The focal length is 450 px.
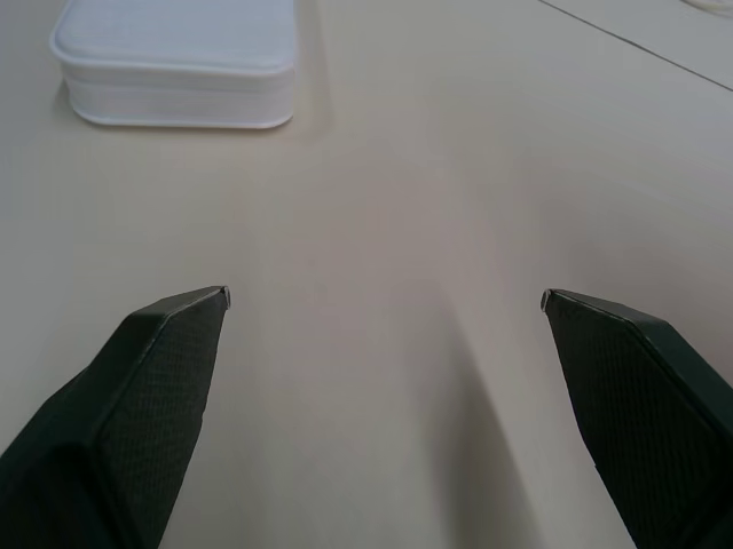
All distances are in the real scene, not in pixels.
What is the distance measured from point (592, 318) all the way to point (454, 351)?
5.4 cm

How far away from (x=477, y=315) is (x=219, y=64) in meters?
0.120

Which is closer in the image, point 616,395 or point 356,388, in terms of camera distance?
point 616,395

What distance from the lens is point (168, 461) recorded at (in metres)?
0.070

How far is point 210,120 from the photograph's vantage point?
0.169 metres

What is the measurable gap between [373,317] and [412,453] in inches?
1.56

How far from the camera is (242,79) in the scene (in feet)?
0.516

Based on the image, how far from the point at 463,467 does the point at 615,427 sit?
0.149 feet

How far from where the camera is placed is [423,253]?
15.1 centimetres

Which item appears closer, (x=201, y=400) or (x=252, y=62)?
(x=201, y=400)

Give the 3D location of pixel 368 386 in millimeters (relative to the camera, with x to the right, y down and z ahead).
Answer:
(2, 30, 120)

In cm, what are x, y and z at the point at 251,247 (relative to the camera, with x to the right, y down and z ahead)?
(-3.4, -0.8, 14.2)

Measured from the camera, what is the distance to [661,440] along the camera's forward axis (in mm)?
63

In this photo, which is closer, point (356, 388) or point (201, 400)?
point (201, 400)

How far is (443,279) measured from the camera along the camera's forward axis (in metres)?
0.145

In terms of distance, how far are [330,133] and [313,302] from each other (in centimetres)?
8.8

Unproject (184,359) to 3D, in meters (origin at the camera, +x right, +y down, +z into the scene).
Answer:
(-0.030, 0.015, 0.077)

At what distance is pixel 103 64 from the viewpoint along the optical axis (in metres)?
0.147

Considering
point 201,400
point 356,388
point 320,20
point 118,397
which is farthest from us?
point 320,20

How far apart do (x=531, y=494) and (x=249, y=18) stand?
0.179 meters

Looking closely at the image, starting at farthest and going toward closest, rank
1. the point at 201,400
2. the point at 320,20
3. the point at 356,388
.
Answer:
the point at 320,20, the point at 356,388, the point at 201,400

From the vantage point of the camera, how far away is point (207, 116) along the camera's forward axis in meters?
0.167

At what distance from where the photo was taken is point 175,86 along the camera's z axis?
0.156 metres
